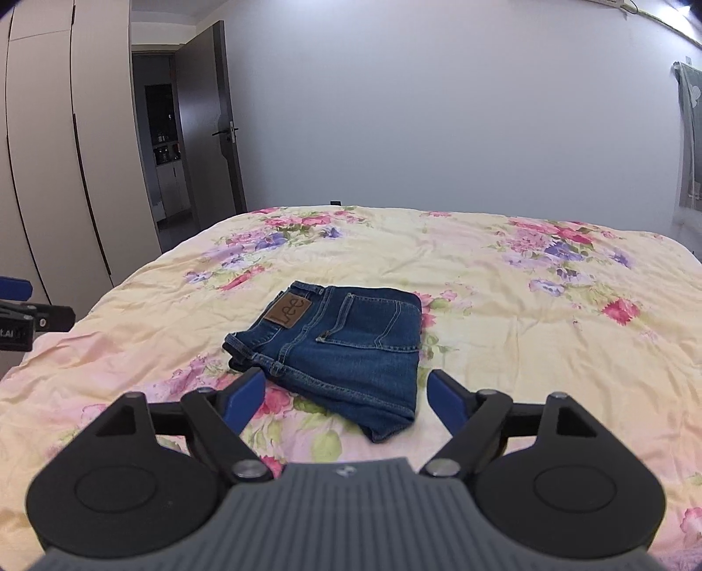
Pixel [109, 106] further away than the open dark door at [220, 132]?
=> No.
Could you tell me how far apart the bed at [527, 308] and the open dark door at [220, 132] really are in m? Reply in plain English.
=> Taking depth into account, the bed at [527, 308] and the open dark door at [220, 132] are 2.41 m apart.
camera distance: the bed at [527, 308] less than pixel [164, 189]?
=> Yes.
So how far away from us is pixel [190, 354] in this picture in m? Reply in plain English.
=> From the viewpoint of this photo, pixel [190, 354] is 0.49 m away.
Work out how far pixel [123, 80] is from pixel [234, 200]. I need it in m. Reply in plain English.
=> Pixel [123, 80] and pixel [234, 200] are 1.32 m apart.
Which is nearer in depth, pixel [123, 80] or pixel [234, 200]? Reply in plain English.
=> Comparing how far pixel [123, 80] and pixel [234, 200] are from the camera, the nearer is pixel [123, 80].
What's the camera depth reading for pixel [170, 224] in m? Reply in plain English.
=> The distance between the lens and pixel [170, 224] is 4.02 m.
